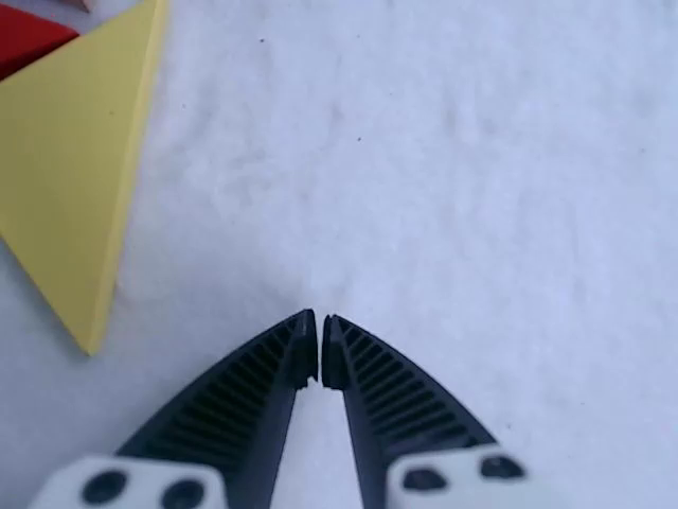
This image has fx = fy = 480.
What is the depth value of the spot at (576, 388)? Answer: 15.2 cm
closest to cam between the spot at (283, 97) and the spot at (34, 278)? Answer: the spot at (34, 278)
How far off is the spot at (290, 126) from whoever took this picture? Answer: 14.1 cm
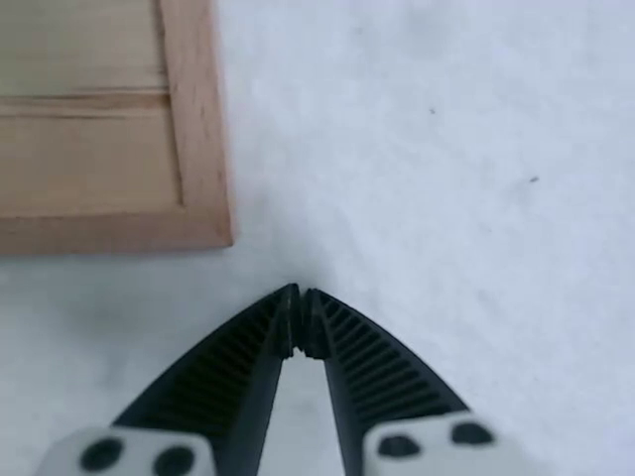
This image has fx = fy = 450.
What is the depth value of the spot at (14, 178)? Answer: 10.6 cm
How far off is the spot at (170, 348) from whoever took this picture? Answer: 12.7 cm
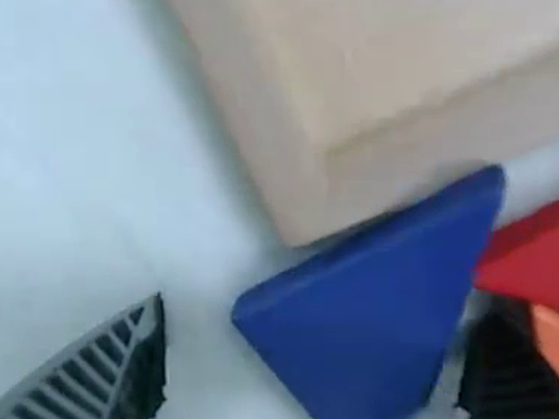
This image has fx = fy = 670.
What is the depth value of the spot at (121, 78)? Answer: 10.5 cm
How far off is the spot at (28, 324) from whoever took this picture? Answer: 11.9 cm
